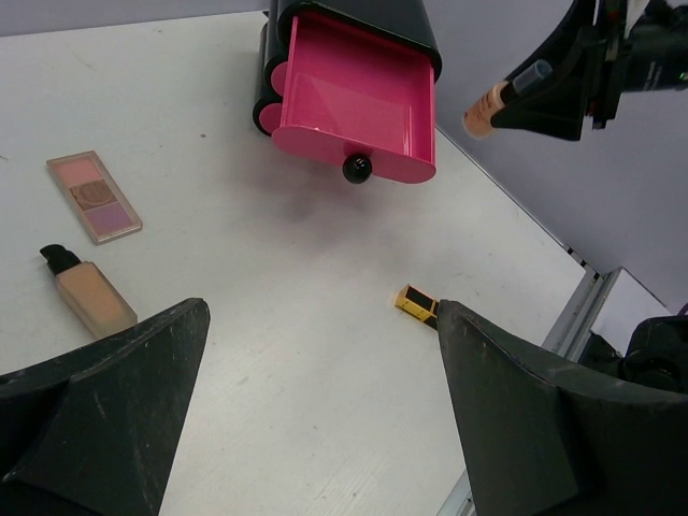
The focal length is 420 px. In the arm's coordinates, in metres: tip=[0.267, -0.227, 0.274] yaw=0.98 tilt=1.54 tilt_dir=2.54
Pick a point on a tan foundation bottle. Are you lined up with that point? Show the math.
Tan foundation bottle: at (91, 296)
Spot straight below the gripper: (212, 460)
Offset right in the picture: about -0.123 m
Offset up in the picture: about 0.106 m
Picture right, in the arm's axes = (cos(yaw), sin(yaw)) = (cos(0.98), sin(0.98)) = (0.557, 0.830)
Picture up, in the arm's axes = (-sin(yaw), cos(yaw)) = (-0.830, 0.557)
Move = offset right * picture right + offset up * picture up = -0.123 * (0.557, 0.830) + 0.106 * (-0.830, 0.557) = (-0.156, -0.043) m
New position = tip + move = (0.267, -0.227) + (-0.156, -0.043) = (0.111, -0.270) m
Distance to move = sqrt((-0.156)^2 + (-0.043)^2) = 0.162 m
Lined up (within 0.02 m)? 0.162 >= 0.02, so no
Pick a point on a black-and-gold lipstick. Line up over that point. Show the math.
Black-and-gold lipstick: at (416, 305)
Spot straight below the gripper: (212, 460)
Offset right in the picture: about 0.193 m
Offset up in the picture: about 0.176 m
Picture right, in the arm's axes = (cos(yaw), sin(yaw)) = (cos(0.98), sin(0.98)) = (0.557, 0.830)
Picture up, in the arm's axes = (-sin(yaw), cos(yaw)) = (-0.830, 0.557)
Move = offset right * picture right + offset up * picture up = 0.193 * (0.557, 0.830) + 0.176 * (-0.830, 0.557) = (-0.039, 0.258) m
New position = tip + move = (0.267, -0.227) + (-0.039, 0.258) = (0.228, 0.031) m
Distance to move = sqrt((-0.039)^2 + 0.258^2) = 0.261 m
Lined up before the move (within 0.02 m)? 0.261 >= 0.02, so no
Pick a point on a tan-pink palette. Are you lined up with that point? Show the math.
Tan-pink palette: at (95, 196)
Spot straight below the gripper: (212, 460)
Offset right in the picture: about -0.160 m
Offset up in the picture: about 0.226 m
Picture right, in the arm's axes = (cos(yaw), sin(yaw)) = (cos(0.98), sin(0.98)) = (0.557, 0.830)
Picture up, in the arm's axes = (-sin(yaw), cos(yaw)) = (-0.830, 0.557)
Move = offset right * picture right + offset up * picture up = -0.160 * (0.557, 0.830) + 0.226 * (-0.830, 0.557) = (-0.277, -0.007) m
New position = tip + move = (0.267, -0.227) + (-0.277, -0.007) = (-0.010, -0.234) m
Distance to move = sqrt((-0.277)^2 + (-0.007)^2) = 0.277 m
Lined up (within 0.02 m)? 0.277 >= 0.02, so no
